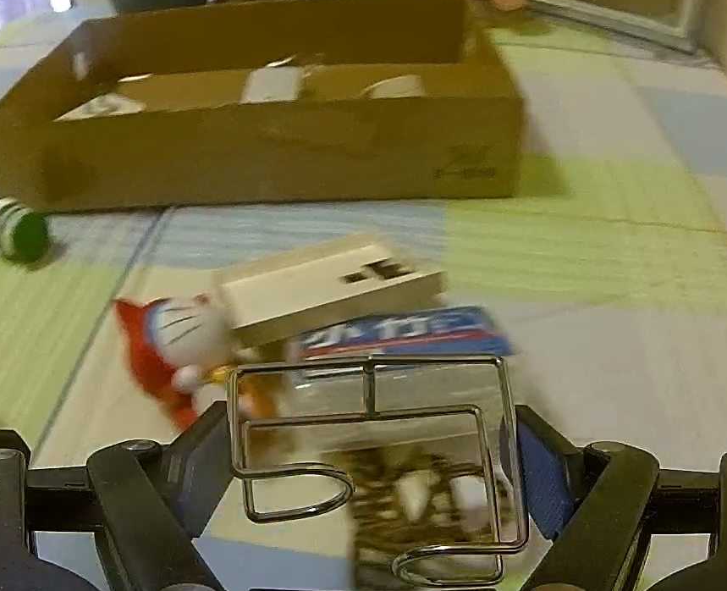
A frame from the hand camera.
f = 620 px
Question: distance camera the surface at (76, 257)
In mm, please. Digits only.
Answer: 337

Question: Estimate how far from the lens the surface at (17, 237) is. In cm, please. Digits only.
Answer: 32

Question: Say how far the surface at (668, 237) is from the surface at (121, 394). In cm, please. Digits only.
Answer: 30

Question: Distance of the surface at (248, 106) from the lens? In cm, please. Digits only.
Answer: 32

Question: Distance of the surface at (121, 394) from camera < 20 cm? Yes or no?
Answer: No.

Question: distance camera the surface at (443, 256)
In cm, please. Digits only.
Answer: 33

